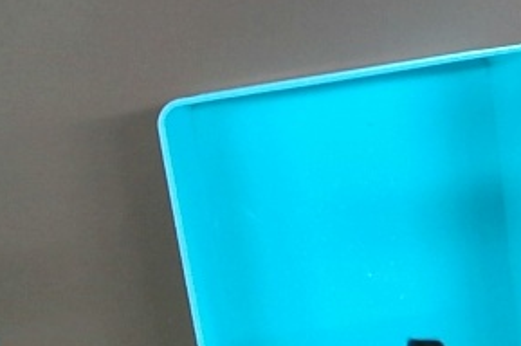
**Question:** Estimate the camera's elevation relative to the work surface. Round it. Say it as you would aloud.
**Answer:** Fifty centimetres.

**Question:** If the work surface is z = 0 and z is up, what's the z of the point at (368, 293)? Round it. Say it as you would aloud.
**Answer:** Zero centimetres.

